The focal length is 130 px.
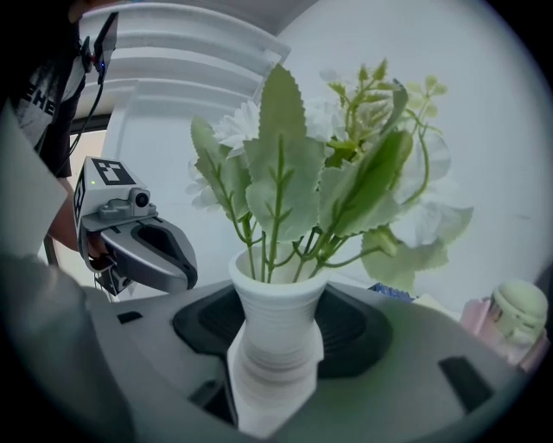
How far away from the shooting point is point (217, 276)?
372mm

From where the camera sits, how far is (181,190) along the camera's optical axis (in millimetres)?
726

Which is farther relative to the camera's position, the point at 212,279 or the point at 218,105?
the point at 218,105

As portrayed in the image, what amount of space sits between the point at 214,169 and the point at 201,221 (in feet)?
1.75

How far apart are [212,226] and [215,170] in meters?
0.52

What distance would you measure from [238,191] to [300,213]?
0.04 metres

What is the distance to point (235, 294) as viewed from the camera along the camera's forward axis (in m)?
0.07

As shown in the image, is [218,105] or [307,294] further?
[218,105]

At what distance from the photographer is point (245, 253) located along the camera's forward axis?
0.302 feet

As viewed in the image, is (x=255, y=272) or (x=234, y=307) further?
(x=255, y=272)

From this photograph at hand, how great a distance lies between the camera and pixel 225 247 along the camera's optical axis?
20.86 inches

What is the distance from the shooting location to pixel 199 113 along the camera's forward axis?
70.0 centimetres

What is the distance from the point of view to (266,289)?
2.43 inches

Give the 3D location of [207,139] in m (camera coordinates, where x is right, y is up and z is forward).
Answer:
(-0.039, 0.044, 0.060)

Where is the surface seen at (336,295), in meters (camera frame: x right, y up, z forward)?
(0.033, -0.045, 0.066)

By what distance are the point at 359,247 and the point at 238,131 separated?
41.8cm

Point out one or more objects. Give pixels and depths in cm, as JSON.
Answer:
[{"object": "white vase", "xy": [275, 316], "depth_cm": 6.7}]

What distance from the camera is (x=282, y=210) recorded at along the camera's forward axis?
0.06 metres
